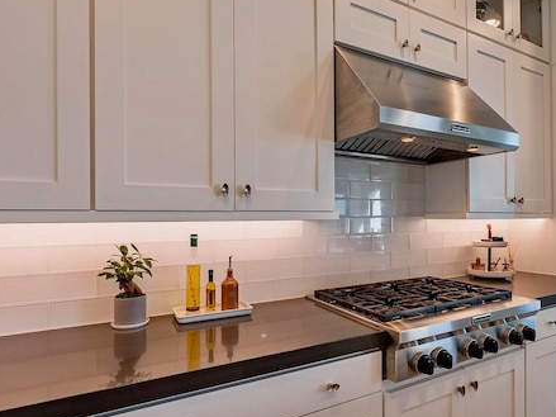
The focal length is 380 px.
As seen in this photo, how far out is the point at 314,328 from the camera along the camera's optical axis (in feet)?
4.44

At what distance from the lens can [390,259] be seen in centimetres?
216

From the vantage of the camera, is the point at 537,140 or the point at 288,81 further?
the point at 537,140

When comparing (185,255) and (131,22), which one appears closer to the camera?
(131,22)

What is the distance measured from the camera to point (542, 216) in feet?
7.49

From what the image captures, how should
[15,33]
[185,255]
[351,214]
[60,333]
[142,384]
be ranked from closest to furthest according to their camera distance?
[142,384] < [15,33] < [60,333] < [185,255] < [351,214]

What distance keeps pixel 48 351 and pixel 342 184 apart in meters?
1.41

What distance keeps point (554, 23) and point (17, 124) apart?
9.76 ft

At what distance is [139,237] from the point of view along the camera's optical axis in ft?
5.26

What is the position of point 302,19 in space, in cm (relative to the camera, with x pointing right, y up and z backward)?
(10, 76, -156)

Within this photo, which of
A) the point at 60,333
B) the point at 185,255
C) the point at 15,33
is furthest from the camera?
the point at 185,255

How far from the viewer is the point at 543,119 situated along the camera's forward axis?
2.31 m

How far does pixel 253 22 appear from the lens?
146 centimetres

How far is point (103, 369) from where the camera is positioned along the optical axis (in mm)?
1056

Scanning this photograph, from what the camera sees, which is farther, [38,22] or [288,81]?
[288,81]

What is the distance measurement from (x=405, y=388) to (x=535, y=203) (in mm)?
1611

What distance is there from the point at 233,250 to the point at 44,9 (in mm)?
1065

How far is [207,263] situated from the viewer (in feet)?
5.63

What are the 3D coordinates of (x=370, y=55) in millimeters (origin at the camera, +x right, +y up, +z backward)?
(428, 700, -1717)

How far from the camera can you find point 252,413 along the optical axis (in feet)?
3.55

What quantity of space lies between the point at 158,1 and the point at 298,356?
4.04 feet

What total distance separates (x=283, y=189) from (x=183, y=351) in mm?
673

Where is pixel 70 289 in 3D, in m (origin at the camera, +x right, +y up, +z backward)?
(-0.76, -0.30, -1.49)
